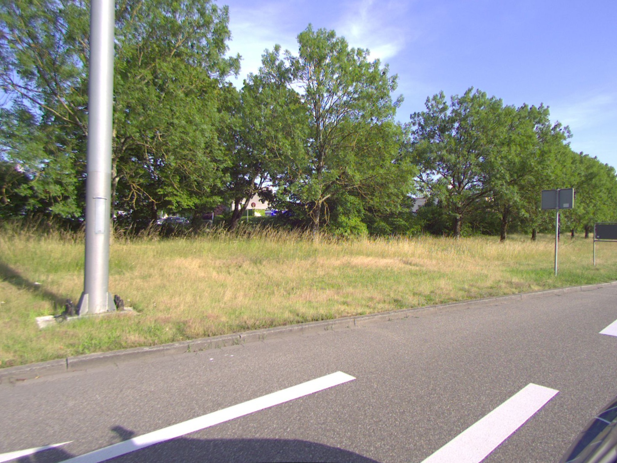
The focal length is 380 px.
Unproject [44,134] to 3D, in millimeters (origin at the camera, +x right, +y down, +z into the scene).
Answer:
(-7774, -2746, 11071)

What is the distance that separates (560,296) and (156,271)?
9.78 m

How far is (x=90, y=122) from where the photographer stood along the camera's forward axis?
19.5 feet

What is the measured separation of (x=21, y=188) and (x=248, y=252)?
20.9ft

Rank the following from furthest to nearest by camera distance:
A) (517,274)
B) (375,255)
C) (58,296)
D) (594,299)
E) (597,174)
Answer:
(597,174)
(375,255)
(517,274)
(594,299)
(58,296)

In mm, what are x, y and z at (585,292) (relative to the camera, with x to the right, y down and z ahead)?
(6801, 1450, 9611)

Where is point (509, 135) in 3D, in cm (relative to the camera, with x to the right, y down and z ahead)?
(1357, -625, 2613)

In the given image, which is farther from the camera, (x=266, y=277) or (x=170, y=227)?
(x=170, y=227)

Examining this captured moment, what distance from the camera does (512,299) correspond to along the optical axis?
28.3ft

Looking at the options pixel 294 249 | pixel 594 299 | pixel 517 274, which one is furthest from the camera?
pixel 294 249

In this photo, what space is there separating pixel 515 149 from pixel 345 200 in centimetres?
1234

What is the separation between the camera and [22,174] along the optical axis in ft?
33.9

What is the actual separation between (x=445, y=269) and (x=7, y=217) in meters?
22.4

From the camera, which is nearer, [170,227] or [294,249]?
[294,249]

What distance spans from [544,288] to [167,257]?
9.86 meters

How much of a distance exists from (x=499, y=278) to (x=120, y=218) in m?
21.9

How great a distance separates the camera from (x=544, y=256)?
22.1 m

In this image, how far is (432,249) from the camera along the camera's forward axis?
19117 millimetres

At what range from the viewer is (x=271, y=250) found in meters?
13.6

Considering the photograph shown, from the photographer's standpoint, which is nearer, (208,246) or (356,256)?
(208,246)

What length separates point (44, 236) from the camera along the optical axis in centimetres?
1027

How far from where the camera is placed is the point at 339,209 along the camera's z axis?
23199mm

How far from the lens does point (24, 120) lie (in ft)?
38.9
